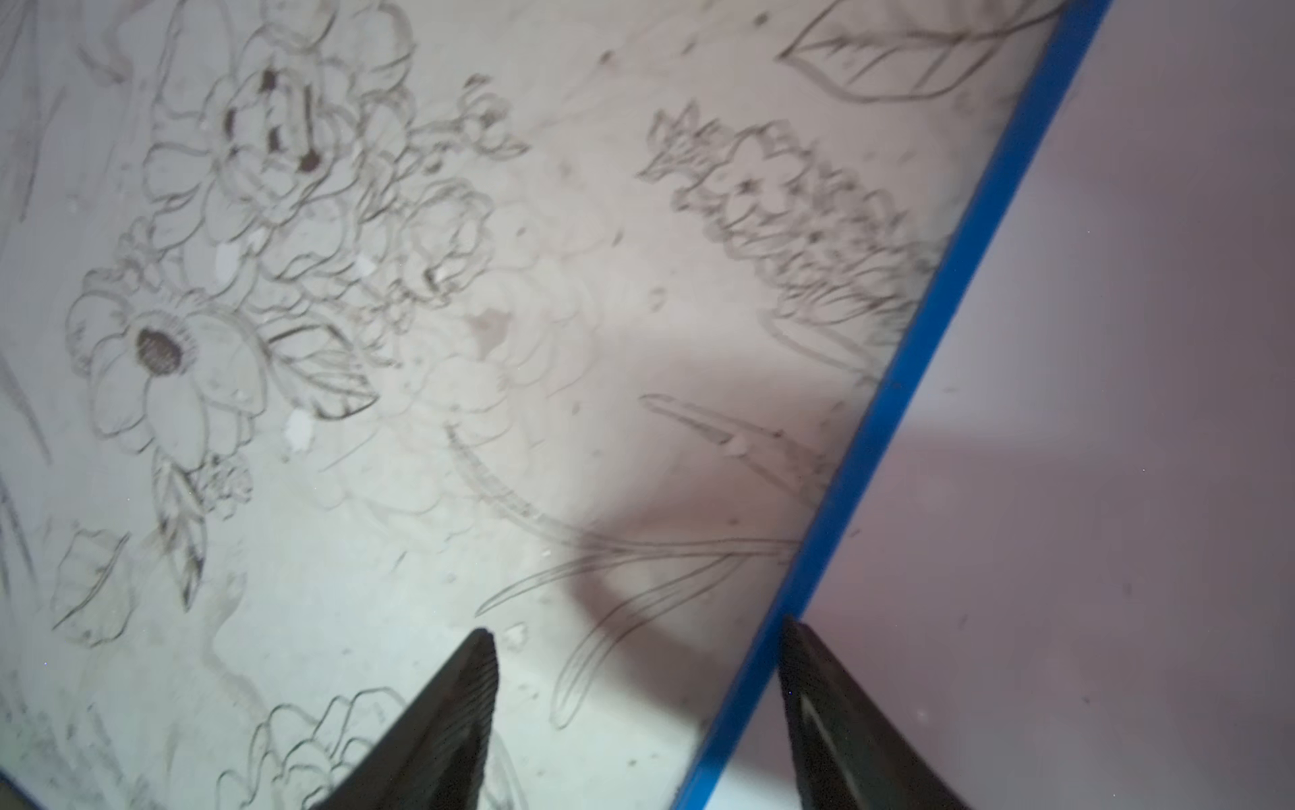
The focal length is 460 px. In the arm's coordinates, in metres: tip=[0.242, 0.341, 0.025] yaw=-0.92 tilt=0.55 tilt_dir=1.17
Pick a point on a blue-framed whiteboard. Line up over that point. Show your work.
Blue-framed whiteboard: pixel (1022, 144)
Spot straight below the gripper: (658, 621)
Error right in the picture ≈ 0.072 m
Error up in the picture ≈ 0.096 m
Picture right, in the arm's axes = (cos(yaw), sin(yaw)) = (cos(-0.92), sin(-0.92)) = (0.606, -0.796)
Picture up, in the arm's axes = (-sin(yaw), cos(yaw)) = (0.796, 0.606)
Move = error right × picture right + error up × picture up = 0.072 × (0.606, -0.796) + 0.096 × (0.796, 0.606) = (0.120, 0.001) m
New position = tip + move = (0.242, 0.341) + (0.120, 0.001) = (0.362, 0.342) m
Length of the move = √(0.120² + 0.001²) = 0.120 m
Lined up before the move (within 0.02 m)? 0.120 ≥ 0.02, so no
